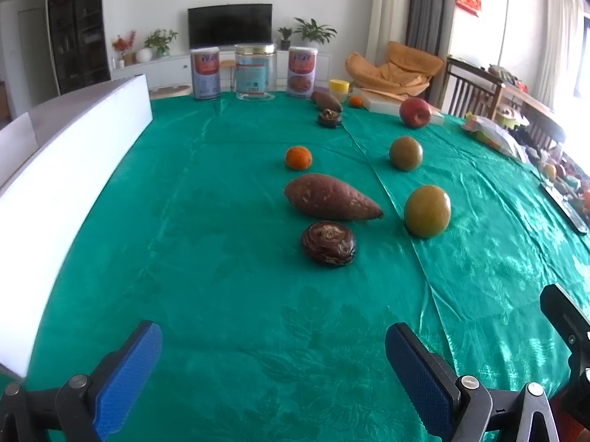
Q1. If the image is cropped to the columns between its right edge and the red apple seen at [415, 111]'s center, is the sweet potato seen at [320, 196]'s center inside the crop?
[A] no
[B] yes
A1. A

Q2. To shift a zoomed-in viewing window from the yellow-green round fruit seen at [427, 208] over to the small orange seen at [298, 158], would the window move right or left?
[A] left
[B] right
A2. A

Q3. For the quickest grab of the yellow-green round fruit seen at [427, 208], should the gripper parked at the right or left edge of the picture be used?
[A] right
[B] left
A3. A

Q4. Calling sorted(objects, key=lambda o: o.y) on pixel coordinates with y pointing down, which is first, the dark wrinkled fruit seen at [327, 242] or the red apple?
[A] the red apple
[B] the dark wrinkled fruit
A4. A

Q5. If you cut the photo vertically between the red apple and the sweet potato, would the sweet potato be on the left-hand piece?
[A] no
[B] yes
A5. B

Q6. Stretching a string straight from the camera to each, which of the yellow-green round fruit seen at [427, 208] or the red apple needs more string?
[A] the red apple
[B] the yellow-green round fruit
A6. A

